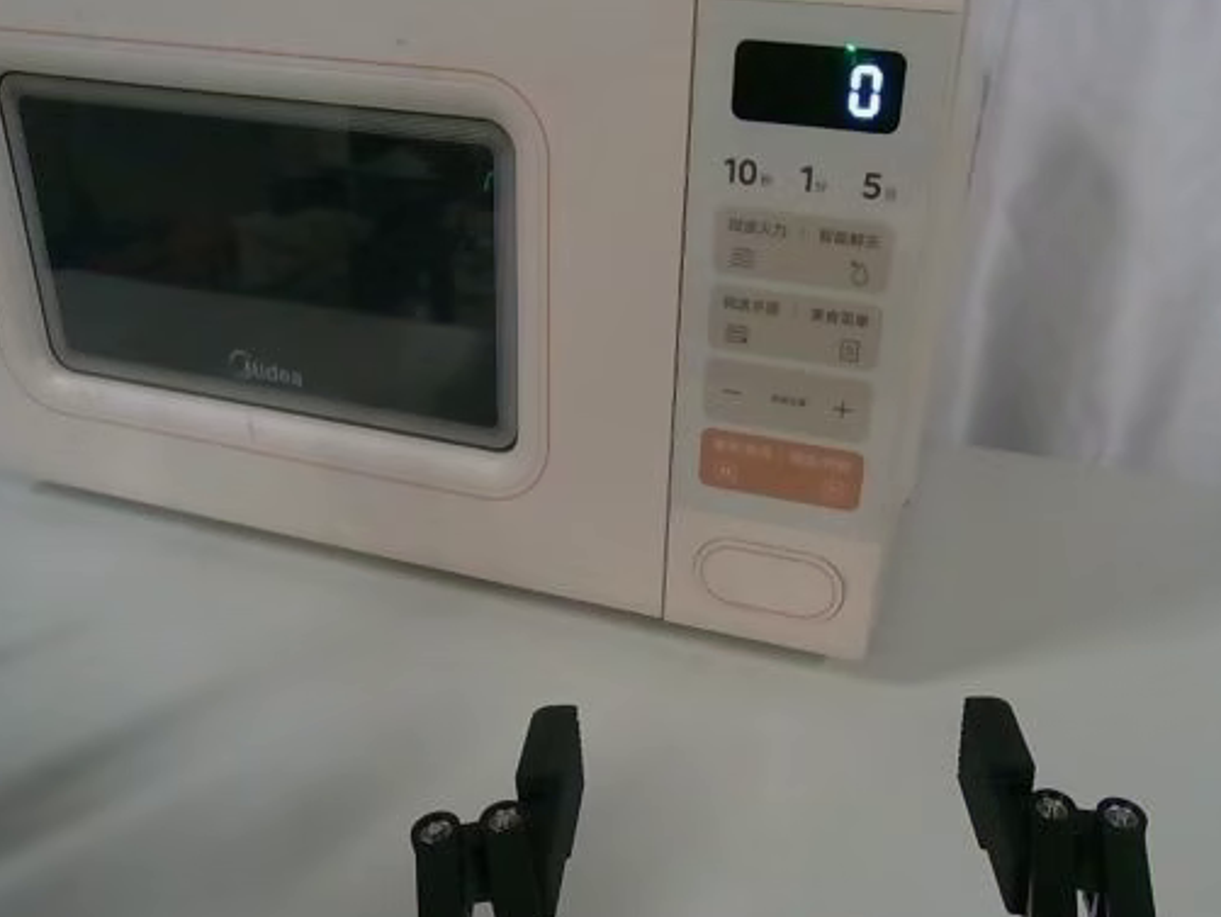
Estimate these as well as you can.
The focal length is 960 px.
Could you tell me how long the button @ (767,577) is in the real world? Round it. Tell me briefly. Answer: It's about 6 centimetres long.
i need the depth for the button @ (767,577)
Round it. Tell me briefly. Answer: 36 centimetres from the camera.
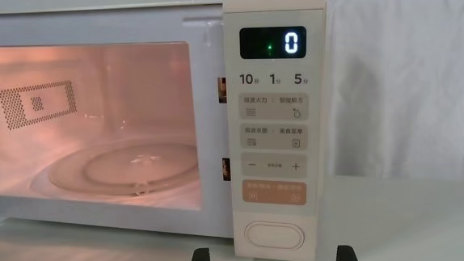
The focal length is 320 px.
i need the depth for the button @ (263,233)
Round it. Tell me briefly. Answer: 31 centimetres from the camera.
